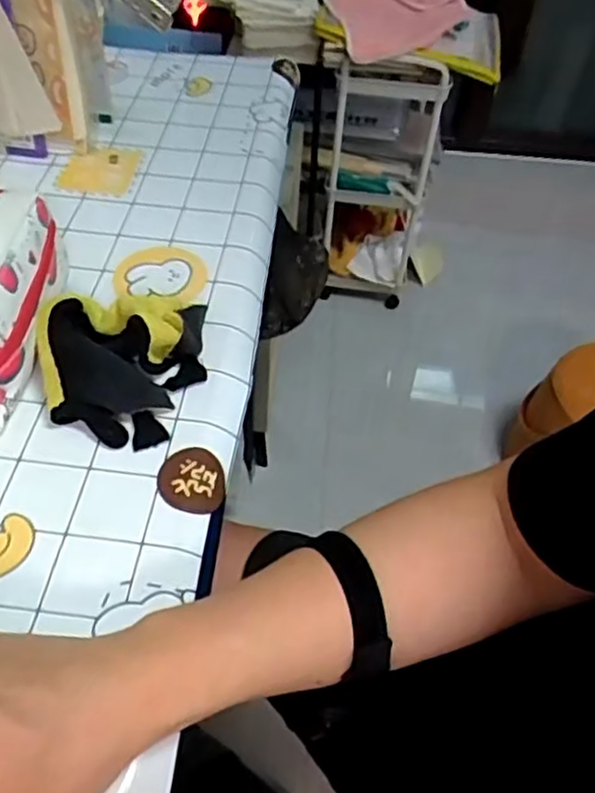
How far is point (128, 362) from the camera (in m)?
0.472
